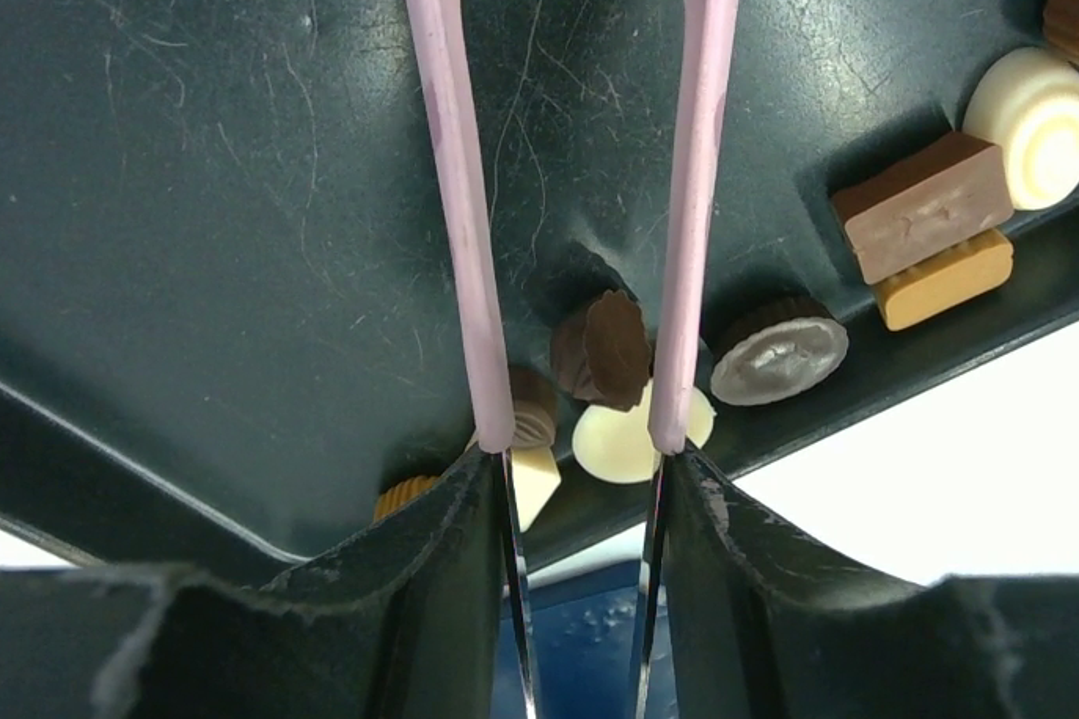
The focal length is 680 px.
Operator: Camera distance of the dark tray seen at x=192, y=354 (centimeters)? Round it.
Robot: 17 cm
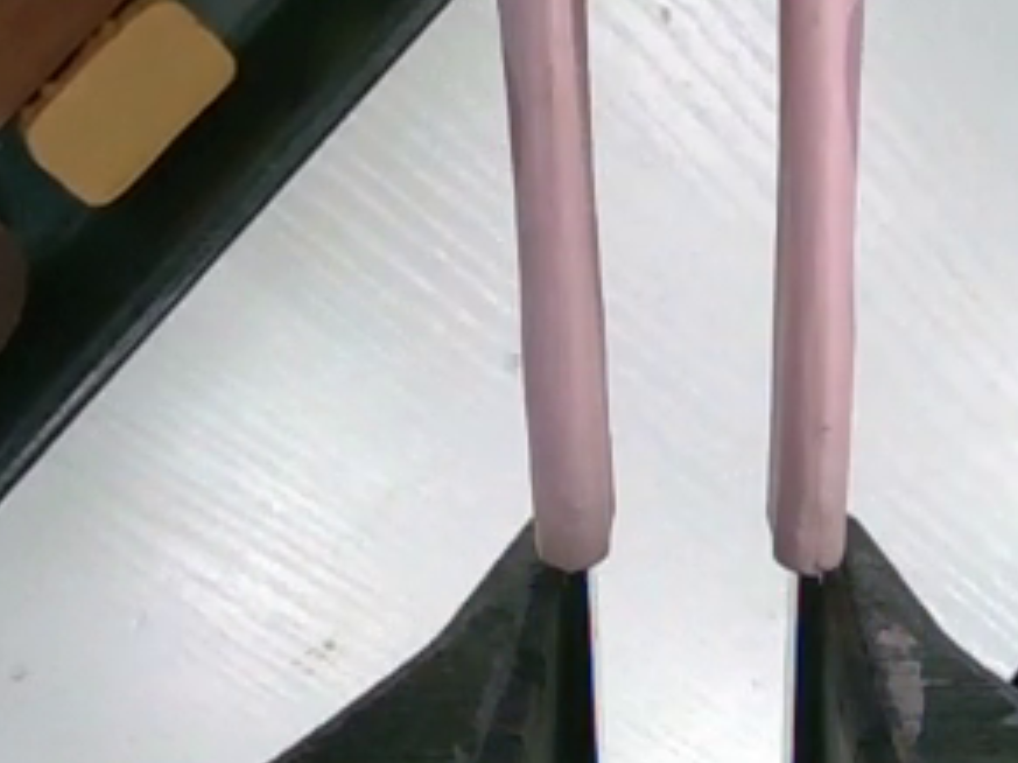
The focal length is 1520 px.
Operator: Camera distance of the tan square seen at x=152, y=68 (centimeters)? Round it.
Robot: 23 cm
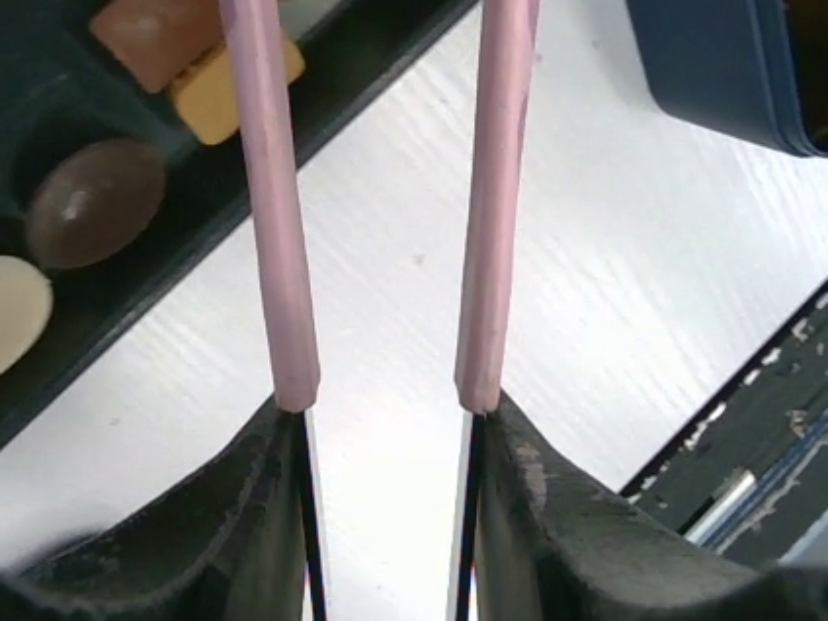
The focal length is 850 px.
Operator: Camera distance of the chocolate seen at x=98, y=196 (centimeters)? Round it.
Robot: 20 cm
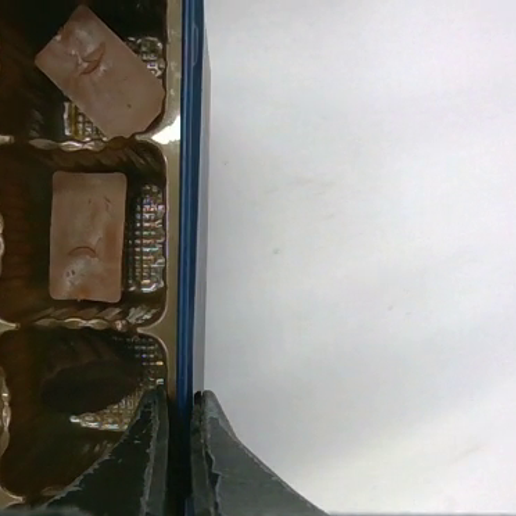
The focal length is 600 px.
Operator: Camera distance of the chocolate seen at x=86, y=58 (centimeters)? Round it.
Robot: 16 cm
